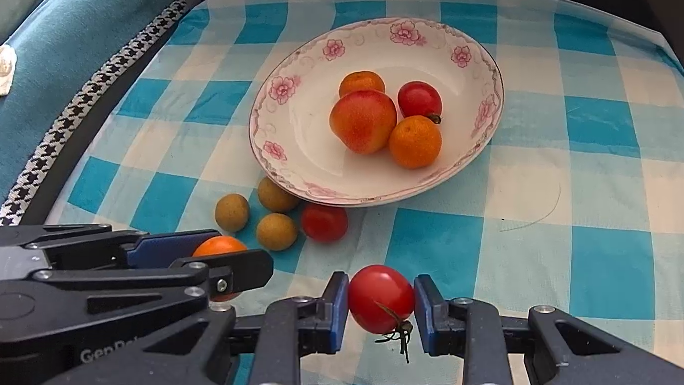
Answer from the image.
Question: What gripper opening do I need for the red cherry tomato seen at (376, 285) in centimeters?
Answer: 2.5 centimetres

Question: Estimate the camera's range to the red cherry tomato seen at (376, 285). Use centimeters.
Answer: 13.3 centimetres

Question: Report the depth value at the small yellow-green fruit seen at (231, 212). Use centimeters.
Answer: 24.1 centimetres

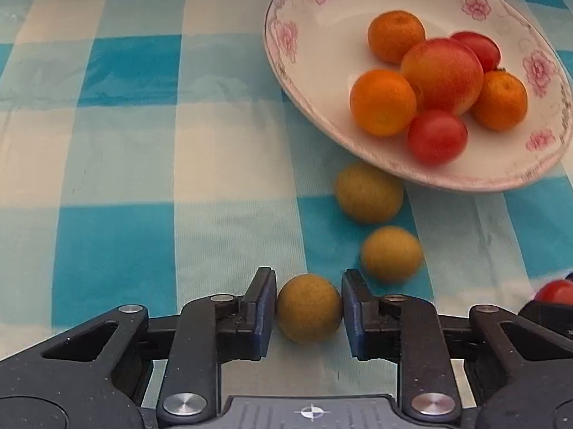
Question: Estimate the camera's range to the cloth seen at (101, 141). Use centimeters.
Answer: 19.1 centimetres

Question: Report the depth value at the red cherry tomato seen at (436, 138). Use centimeters.
Answer: 18.9 centimetres

